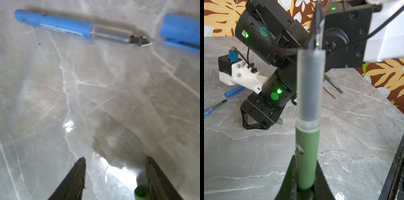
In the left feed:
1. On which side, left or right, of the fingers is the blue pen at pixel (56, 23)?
left
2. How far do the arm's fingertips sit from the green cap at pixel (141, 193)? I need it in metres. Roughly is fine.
0.03
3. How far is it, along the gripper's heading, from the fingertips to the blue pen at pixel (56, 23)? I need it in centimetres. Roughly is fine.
5
